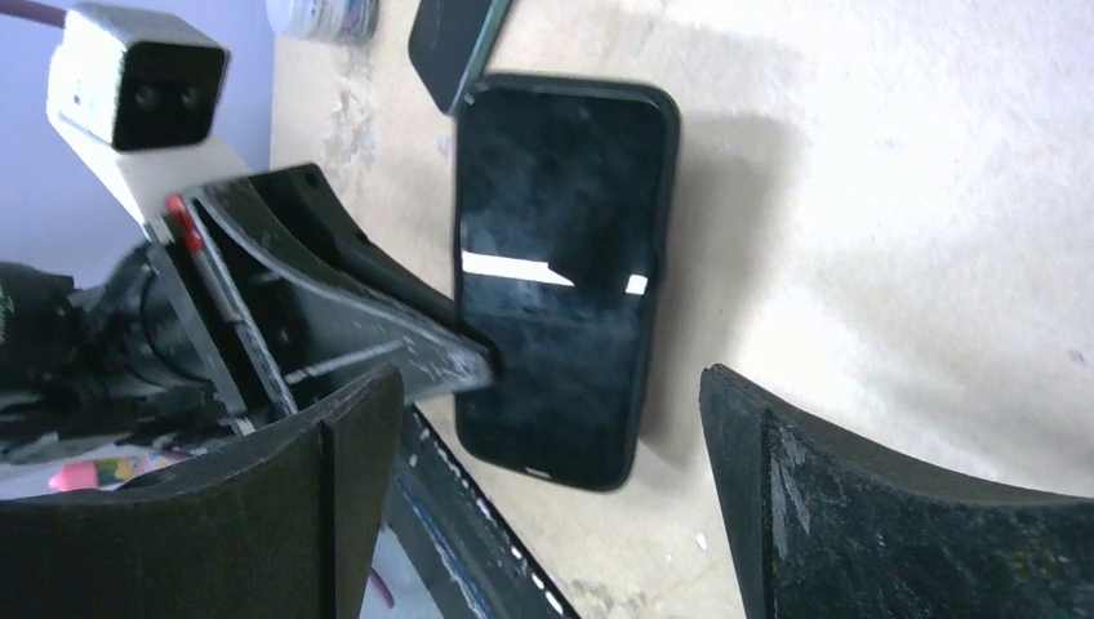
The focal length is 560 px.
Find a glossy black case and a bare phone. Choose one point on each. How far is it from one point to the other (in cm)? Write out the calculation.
Glossy black case: pixel (552, 84), depth ≈ 17.4 cm
Bare phone: pixel (564, 141), depth ≈ 17.8 cm
Gap in the image plane ≈ 1.7 cm
Depth gap = 17.8 - 17.4 = 0.4 cm
Distance = √(gap in the image plane² + depth gap²) = √(1.7² + 0.4²) = 1.7 cm
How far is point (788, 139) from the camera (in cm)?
18.0
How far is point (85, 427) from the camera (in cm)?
26.5
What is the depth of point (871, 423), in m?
0.17
